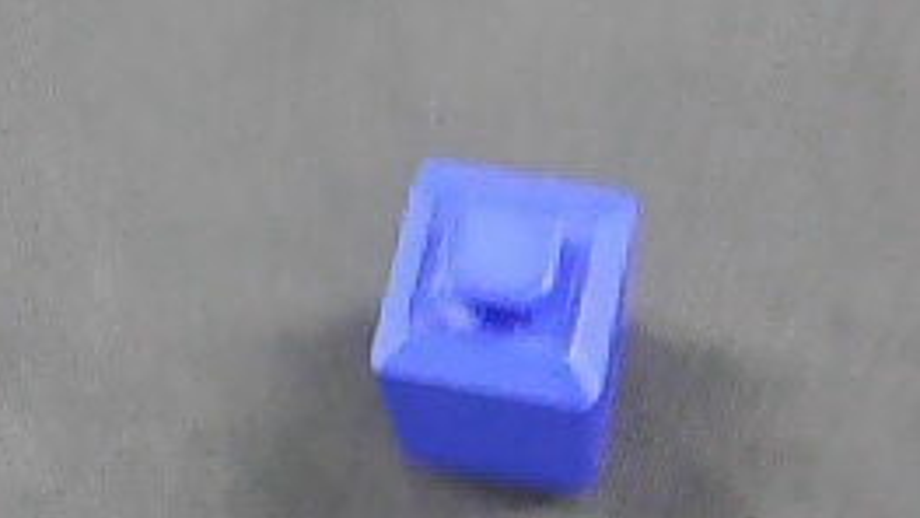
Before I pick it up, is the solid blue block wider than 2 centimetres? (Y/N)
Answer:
Y
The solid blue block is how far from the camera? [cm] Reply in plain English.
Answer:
I'd say 33.4 centimetres.
